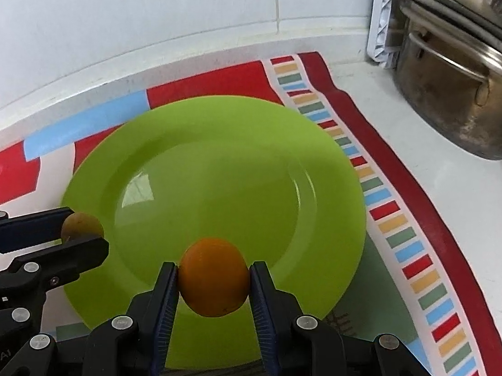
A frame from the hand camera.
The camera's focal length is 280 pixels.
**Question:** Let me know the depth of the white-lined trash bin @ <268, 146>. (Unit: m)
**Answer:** I can't see the white-lined trash bin here.

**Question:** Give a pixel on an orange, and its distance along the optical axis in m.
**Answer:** <214, 276>, 0.106 m

